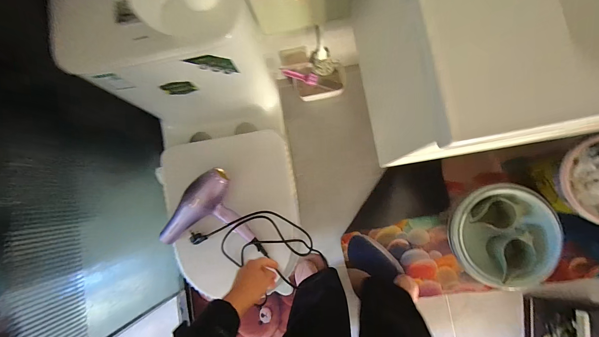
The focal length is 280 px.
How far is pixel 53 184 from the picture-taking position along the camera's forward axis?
766 millimetres

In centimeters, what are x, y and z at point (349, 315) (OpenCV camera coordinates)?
(16.7, 48.7, 91.8)

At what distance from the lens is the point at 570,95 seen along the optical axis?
32.54 inches

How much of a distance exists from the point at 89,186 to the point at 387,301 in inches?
43.31

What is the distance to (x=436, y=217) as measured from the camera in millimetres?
1141

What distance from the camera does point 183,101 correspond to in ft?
2.474

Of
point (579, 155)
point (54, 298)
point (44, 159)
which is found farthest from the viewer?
point (579, 155)

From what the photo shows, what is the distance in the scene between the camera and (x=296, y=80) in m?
1.188

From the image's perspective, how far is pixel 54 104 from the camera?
771 millimetres

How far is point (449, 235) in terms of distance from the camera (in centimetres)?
99.5

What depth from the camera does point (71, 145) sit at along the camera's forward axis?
821mm

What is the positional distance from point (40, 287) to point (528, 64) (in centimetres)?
152.7

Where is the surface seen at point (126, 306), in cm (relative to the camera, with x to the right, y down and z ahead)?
(-54.4, 43.3, 86.9)

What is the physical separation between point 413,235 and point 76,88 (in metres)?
1.282

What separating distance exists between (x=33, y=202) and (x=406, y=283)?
3.944 ft

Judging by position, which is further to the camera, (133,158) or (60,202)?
(133,158)

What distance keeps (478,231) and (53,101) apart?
1390 millimetres

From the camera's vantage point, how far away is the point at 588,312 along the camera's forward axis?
98.1 centimetres

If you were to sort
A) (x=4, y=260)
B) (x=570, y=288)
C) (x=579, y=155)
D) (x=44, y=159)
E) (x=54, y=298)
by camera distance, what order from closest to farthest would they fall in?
(x=4, y=260), (x=54, y=298), (x=44, y=159), (x=579, y=155), (x=570, y=288)

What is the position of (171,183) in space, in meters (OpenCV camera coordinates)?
(-0.376, 0.044, 0.813)

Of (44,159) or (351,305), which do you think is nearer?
(44,159)

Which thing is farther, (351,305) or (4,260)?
(351,305)

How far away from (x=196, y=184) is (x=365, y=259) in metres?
0.751
